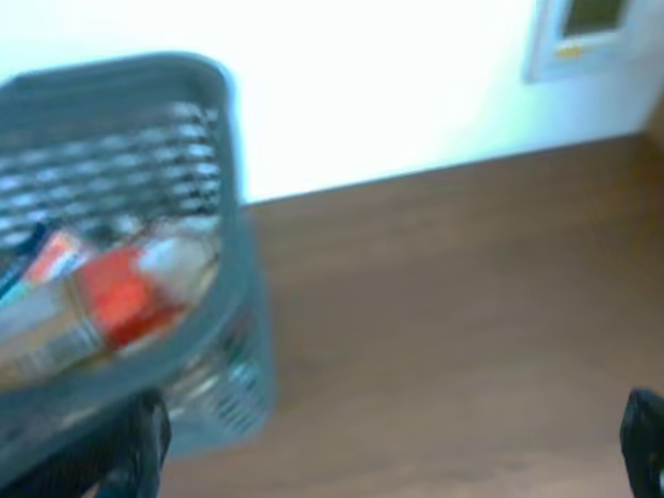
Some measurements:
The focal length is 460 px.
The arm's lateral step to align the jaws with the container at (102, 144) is 27.6 centimetres to the left.
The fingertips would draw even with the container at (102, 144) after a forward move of 35.1 centimetres.
